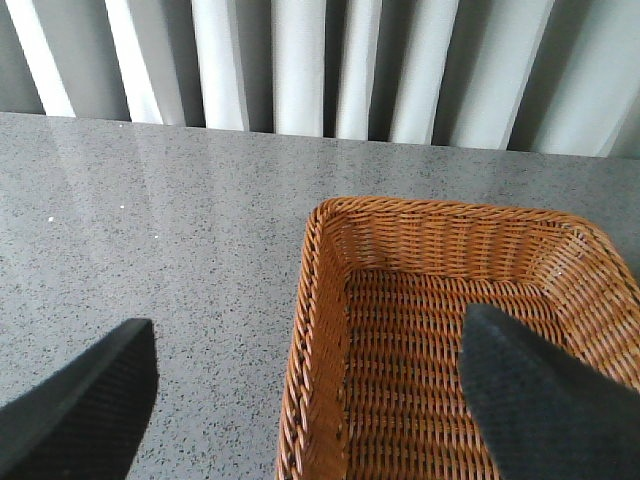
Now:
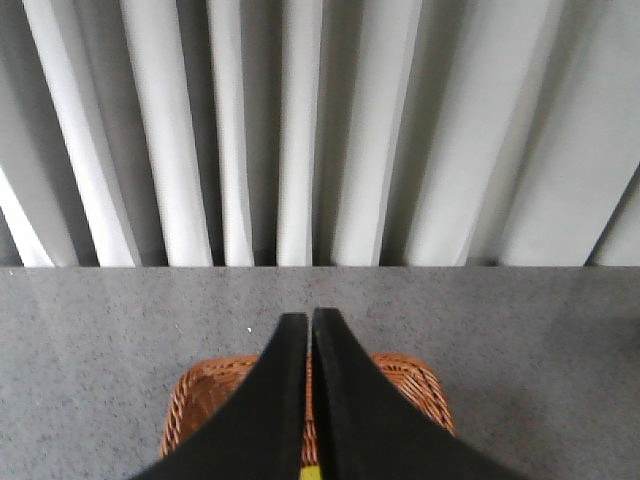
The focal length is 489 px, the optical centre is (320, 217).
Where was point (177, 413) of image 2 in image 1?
[315, 238]
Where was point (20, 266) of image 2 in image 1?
[129, 121]
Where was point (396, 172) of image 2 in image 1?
[549, 31]
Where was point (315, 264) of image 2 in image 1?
[434, 144]
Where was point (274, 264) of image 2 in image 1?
[388, 141]
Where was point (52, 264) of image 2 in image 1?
[161, 122]
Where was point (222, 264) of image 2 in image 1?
[332, 136]
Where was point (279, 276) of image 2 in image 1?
[396, 151]
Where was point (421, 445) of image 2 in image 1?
on the gripper
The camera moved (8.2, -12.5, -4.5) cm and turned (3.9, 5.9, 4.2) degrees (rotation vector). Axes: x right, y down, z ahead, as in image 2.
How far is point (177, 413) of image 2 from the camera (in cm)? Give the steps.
In image 1: (315, 238)
Lens distortion: small
Corrected for the turn = (315, 238) rotated by (-3.9, -5.9, -4.2) degrees = (267, 274)
Shift in y = 274 - 413 = -139 px
Pixels from centre = 274 - 217 = 57 px
Depth = (focal length * move down - pixels from centre * move ahead) / shift = (489 * (-12.5) - 57 * (-4.5)) / (-139) = (-6112.5 - (-256.5)) / (-139) = -5856 / (-139) = 42.1 cm
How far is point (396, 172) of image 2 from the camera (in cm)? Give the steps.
In image 1: (549, 31)
Lens distortion: small
Corrected for the turn = (549, 31) rotated by (-3.9, -5.9, -4.2) degrees = (474, 61)
Shift in y = 61 - 172 = -111 px
Pixels from centre = 61 - 217 = -156 px
Depth = (focal length * move down - pixels from centre * move ahead) / shift = (489 * (-12.5) - (-156) * (-4.5)) / (-111) = (-6112.5 - 702) / (-111) = -6814.5 / (-111) = 61.4 cm
